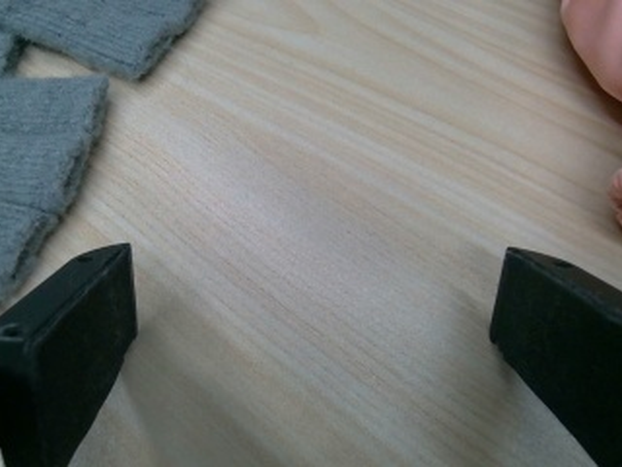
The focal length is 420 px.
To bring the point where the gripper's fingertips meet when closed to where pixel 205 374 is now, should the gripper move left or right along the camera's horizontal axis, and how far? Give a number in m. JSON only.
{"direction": "left", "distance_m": 0.022}

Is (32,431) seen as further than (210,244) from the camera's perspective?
No

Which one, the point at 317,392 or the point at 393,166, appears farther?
the point at 393,166

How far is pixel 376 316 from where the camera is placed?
105 millimetres

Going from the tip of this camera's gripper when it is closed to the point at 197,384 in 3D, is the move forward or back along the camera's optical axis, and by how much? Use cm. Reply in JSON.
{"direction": "back", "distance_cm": 1.9}

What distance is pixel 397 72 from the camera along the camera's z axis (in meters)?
0.145

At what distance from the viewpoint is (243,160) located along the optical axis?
0.123 m

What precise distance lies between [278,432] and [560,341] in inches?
2.24

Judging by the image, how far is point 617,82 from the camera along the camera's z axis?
0.424ft

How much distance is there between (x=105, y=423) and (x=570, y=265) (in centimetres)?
9.8

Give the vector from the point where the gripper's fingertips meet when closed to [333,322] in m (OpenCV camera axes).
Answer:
(0.007, 0.015, -0.010)

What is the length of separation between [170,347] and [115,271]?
30 mm

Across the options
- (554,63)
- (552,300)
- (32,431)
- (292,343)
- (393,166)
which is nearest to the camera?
(32,431)

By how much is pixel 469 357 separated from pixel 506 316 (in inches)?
0.72

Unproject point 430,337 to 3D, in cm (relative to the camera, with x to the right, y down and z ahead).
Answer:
(2.8, 2.5, 10.4)

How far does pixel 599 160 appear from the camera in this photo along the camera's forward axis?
0.436 feet

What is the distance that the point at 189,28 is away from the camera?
150mm

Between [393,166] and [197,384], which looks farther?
[393,166]

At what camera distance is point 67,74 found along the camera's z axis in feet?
0.441

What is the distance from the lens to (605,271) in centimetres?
11.5

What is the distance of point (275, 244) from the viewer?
11.2cm

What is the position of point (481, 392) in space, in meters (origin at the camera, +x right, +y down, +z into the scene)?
(0.038, 0.036, 0.099)

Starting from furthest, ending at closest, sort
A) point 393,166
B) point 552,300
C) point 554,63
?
point 554,63
point 393,166
point 552,300

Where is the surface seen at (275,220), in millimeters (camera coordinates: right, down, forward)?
(-10, -3, 115)

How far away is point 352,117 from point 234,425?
3.72 inches

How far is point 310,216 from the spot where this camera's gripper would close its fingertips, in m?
0.012
